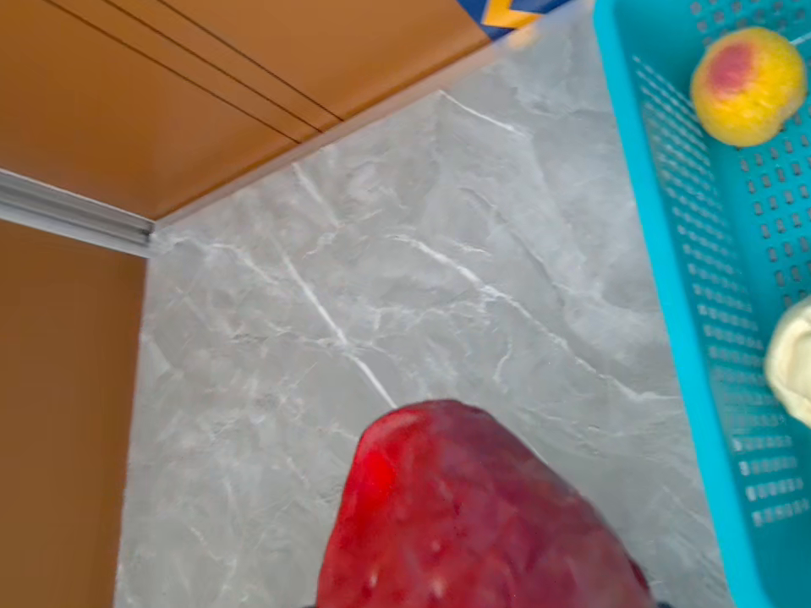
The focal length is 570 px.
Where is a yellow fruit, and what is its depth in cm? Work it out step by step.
Location: (747, 88)
Edges: (707, 50), (785, 120)
Apparent size = sqrt((785 - 707)**2 + (120 - 50)**2) = 105 px
Real size ~ 6.0 cm
Depth = focal length * real size / apparent size = 570 * 6.0 / 105 = 32.6 cm
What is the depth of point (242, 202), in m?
0.713
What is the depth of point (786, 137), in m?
0.366
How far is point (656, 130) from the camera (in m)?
0.324
